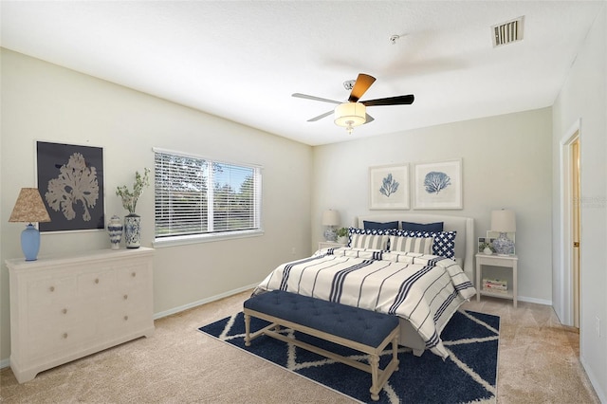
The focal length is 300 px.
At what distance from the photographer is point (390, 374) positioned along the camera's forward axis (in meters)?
2.29

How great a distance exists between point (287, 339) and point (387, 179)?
3.27 meters

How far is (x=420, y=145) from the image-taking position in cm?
482

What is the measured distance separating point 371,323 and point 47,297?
8.31 ft

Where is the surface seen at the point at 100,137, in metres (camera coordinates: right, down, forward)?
(-2.05, -0.65, 3.06)

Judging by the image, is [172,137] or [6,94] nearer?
[6,94]

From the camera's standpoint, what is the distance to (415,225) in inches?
177

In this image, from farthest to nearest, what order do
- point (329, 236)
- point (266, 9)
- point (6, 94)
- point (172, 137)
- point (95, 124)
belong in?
point (329, 236)
point (172, 137)
point (95, 124)
point (6, 94)
point (266, 9)

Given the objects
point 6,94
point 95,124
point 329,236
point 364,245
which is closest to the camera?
point 6,94

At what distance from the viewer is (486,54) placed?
8.36 ft

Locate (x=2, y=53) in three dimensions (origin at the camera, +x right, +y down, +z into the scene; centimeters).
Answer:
(-246, -121, 248)

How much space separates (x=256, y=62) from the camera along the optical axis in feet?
8.79

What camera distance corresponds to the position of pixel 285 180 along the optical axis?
5473 mm

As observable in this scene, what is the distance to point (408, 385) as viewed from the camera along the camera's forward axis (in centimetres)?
218

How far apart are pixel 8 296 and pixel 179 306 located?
63.9 inches

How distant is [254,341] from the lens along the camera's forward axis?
2.90m

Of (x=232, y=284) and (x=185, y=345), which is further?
(x=232, y=284)

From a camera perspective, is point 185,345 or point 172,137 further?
point 172,137

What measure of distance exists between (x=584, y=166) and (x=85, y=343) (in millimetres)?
4307

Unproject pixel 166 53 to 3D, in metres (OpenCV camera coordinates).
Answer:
(-1.14, -1.23, 2.52)

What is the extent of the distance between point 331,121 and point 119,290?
3.33m

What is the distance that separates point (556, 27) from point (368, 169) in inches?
131

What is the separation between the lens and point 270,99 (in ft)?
11.6
